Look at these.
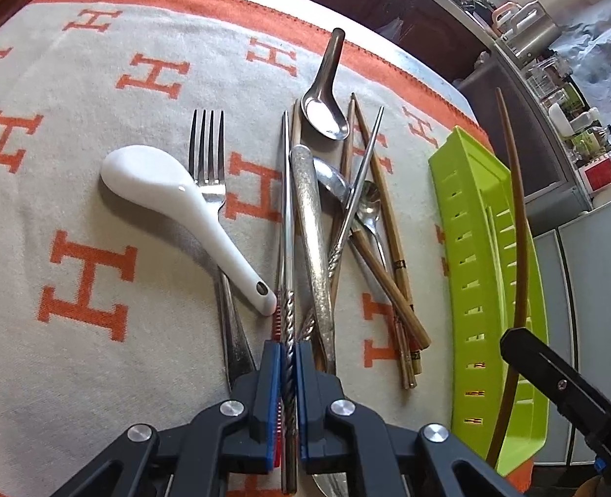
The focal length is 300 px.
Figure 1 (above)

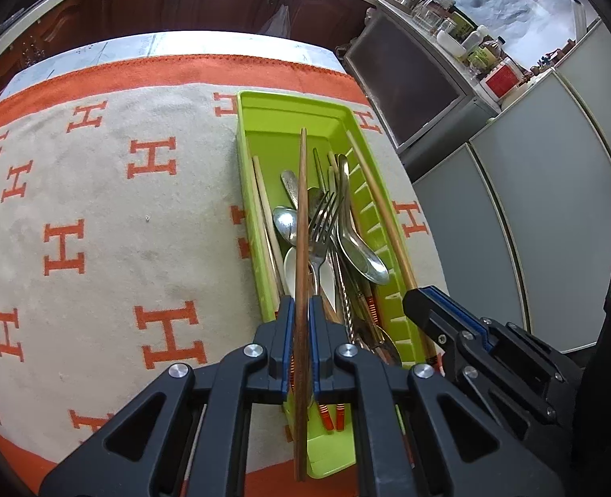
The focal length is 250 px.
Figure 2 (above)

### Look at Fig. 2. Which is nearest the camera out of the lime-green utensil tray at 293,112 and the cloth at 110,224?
The cloth is in front.

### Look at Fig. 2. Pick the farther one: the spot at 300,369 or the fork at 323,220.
The fork at 323,220 is more distant.

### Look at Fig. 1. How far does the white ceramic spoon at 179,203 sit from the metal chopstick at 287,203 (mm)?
~58 millimetres

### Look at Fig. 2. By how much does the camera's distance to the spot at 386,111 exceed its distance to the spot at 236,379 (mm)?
The spot at 386,111 sits 622 millimetres further back.

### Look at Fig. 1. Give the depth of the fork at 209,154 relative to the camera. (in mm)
That's 158 millimetres.

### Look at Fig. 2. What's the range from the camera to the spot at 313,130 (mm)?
Somewhere near 240 millimetres.

